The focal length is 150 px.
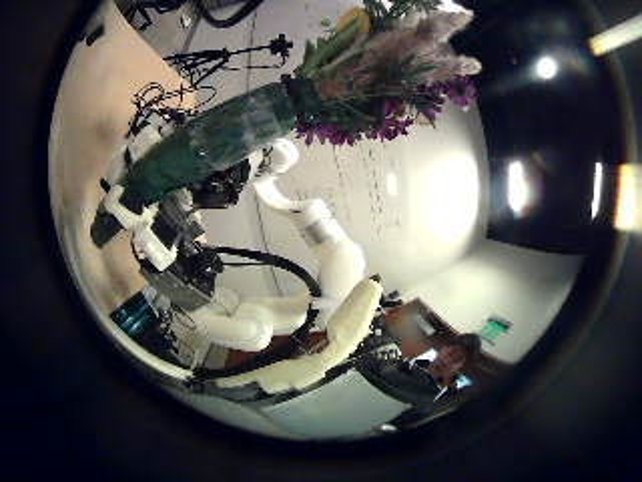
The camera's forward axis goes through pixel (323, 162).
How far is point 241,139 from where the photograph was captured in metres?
0.08

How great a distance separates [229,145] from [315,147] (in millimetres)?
1061

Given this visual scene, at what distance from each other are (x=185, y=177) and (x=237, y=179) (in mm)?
83

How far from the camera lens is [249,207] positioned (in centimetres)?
106.2

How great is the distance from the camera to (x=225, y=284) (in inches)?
36.96

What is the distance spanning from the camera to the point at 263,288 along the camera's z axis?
1.00 metres

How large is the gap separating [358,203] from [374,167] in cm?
31.2

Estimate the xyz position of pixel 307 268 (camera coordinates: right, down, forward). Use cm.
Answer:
(-12.5, 86.1, 108.5)

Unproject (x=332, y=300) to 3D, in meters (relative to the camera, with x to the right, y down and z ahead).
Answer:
(0.015, 0.231, 0.198)

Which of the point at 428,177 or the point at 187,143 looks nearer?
the point at 187,143

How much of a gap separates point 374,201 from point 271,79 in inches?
51.76

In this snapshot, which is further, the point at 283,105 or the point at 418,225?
the point at 418,225

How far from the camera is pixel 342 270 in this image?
238mm

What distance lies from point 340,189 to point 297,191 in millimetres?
312

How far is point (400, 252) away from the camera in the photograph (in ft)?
3.63

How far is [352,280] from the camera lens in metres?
0.23

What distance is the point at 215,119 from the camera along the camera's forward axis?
0.236 ft

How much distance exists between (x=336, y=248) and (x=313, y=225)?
0.06 m

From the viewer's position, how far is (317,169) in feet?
3.68

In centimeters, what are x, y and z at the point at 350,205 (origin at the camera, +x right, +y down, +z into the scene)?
(20.4, 32.6, 111.8)
